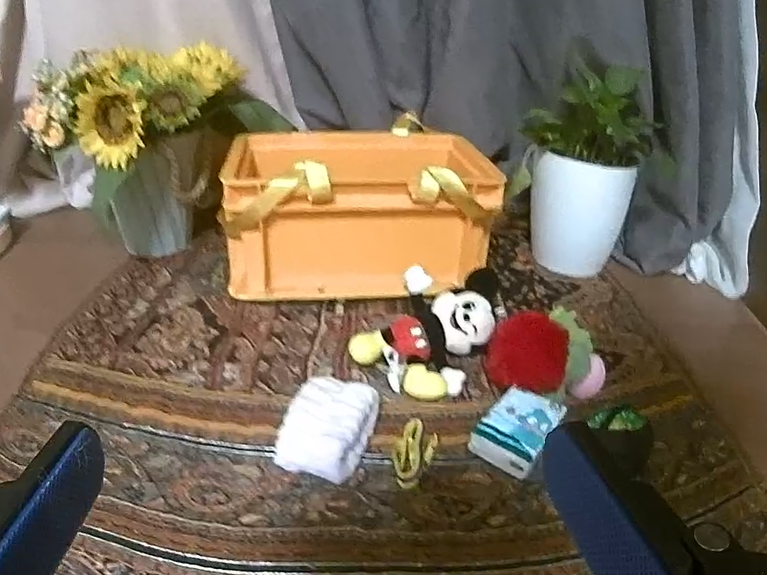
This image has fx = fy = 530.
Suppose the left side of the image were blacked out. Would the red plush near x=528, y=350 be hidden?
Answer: no
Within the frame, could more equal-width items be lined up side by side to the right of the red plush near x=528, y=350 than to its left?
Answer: no
